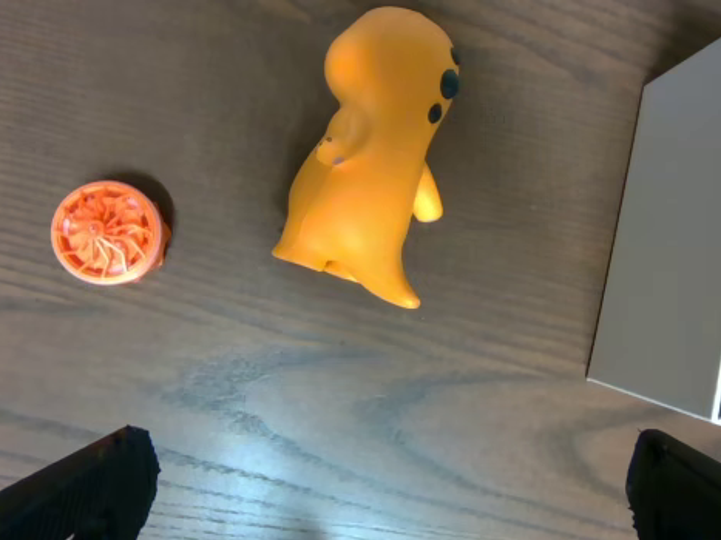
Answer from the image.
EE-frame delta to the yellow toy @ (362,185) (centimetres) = left 1, up 1, forward 15
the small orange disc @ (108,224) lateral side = left
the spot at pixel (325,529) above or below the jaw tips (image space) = below
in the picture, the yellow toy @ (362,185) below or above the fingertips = above
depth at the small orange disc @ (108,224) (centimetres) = 25
